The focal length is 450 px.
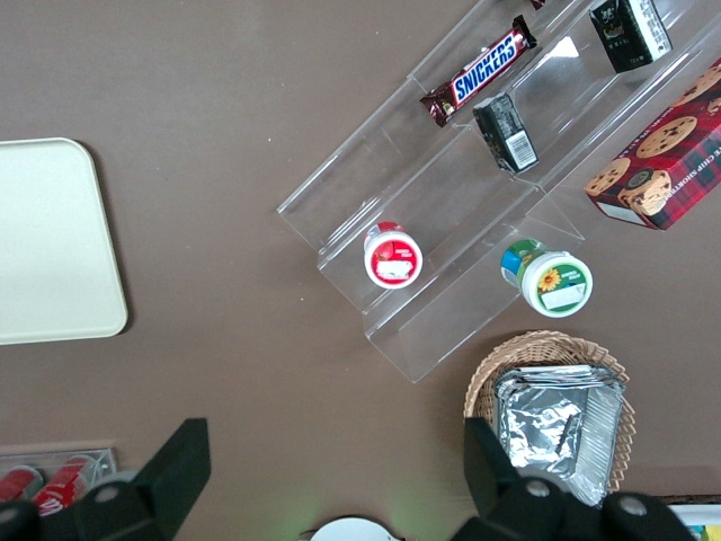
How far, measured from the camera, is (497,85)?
52.0 cm

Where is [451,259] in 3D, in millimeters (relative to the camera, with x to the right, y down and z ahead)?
(108, -10, 576)

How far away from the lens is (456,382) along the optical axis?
2.151 feet

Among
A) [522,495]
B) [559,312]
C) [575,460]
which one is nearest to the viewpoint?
[522,495]

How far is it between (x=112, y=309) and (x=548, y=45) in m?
0.63

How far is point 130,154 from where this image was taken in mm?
544

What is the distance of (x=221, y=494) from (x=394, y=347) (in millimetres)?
360

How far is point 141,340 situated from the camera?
2.017 feet

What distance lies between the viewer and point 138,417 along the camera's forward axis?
65.1 cm

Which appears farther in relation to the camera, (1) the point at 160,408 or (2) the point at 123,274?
(1) the point at 160,408

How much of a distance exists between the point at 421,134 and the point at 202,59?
0.27 m

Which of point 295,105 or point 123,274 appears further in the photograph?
point 123,274

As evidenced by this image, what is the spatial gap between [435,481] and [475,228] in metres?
0.40

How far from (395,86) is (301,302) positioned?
30.0 cm

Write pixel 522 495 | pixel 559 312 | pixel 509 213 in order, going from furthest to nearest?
1. pixel 509 213
2. pixel 559 312
3. pixel 522 495

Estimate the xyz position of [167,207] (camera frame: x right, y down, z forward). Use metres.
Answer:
(-0.252, -0.075, 0.565)

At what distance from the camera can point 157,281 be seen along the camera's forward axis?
59.2cm

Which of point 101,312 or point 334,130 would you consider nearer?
point 334,130

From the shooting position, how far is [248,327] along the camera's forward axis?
61.4 centimetres

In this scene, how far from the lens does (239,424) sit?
0.65 metres

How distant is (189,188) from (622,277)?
23.00 inches

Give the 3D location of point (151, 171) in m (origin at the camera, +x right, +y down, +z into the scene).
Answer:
(-0.265, -0.117, 0.551)

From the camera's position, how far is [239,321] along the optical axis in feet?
2.01
